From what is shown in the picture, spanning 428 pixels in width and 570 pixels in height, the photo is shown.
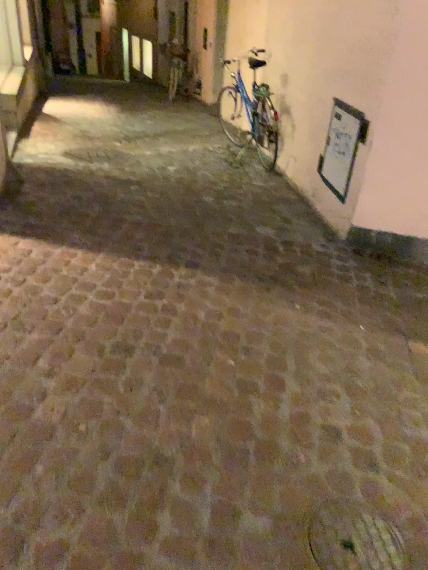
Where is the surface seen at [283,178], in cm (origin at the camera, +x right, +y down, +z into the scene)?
(63, -91, 425)

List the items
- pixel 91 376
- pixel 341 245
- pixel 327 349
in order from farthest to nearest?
pixel 341 245 → pixel 327 349 → pixel 91 376

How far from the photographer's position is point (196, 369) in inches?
74.0

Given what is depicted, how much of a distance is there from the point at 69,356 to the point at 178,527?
32.2 inches

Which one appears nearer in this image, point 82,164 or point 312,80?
point 312,80

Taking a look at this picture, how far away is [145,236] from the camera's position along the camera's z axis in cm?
288

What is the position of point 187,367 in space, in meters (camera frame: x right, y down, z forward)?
(-0.10, 0.35, 1.89)

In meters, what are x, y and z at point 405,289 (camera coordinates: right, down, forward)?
(1.06, 0.06, 2.60)

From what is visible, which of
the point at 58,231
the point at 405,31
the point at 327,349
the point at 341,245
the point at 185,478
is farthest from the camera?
the point at 341,245

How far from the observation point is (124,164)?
438 cm

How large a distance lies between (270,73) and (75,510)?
4.60 metres

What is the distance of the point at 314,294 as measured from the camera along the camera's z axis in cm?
247

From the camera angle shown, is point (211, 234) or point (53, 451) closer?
point (53, 451)

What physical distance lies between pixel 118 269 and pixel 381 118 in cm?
167

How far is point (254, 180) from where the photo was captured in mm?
4230

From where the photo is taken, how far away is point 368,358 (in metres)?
2.06

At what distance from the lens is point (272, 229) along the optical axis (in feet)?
10.4

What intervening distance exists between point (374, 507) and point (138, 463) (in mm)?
740

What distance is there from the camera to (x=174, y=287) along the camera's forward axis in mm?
2389

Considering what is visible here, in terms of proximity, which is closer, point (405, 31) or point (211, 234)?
point (405, 31)

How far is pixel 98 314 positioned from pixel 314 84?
8.14 feet

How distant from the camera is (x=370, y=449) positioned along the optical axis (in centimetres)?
163

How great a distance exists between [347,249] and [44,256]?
5.91 feet
